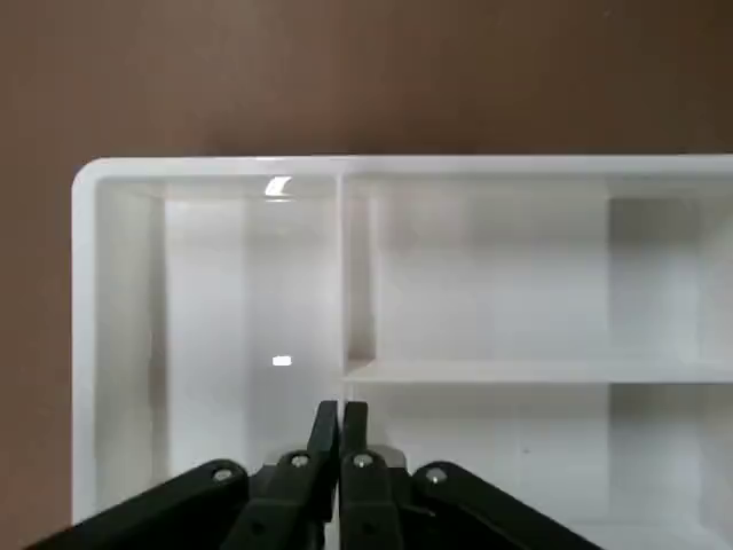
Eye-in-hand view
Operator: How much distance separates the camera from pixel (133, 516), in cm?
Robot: 8.9 centimetres
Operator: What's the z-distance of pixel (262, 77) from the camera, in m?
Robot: 0.219 metres
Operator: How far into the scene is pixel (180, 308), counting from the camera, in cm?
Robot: 17.6 centimetres
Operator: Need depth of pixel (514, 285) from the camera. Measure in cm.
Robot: 17.7 centimetres
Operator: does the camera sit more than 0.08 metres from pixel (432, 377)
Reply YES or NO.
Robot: YES
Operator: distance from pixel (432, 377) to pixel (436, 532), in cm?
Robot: 7.5 centimetres
